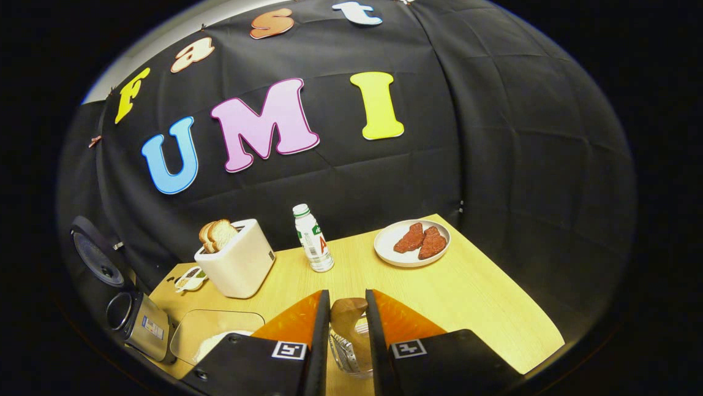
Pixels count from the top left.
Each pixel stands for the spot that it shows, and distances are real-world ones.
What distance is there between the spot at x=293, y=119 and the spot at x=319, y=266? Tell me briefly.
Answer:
I get 53.4 centimeters.
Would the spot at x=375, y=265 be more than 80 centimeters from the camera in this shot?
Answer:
nope
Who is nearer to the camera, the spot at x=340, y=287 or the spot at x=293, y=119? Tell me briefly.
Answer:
That's the spot at x=340, y=287.
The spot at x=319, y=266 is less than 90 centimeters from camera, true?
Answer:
yep
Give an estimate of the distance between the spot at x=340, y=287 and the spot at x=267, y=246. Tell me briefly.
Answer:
It comes to 28.2 centimeters.
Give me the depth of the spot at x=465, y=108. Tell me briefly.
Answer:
Somewhere near 64.7 centimeters.
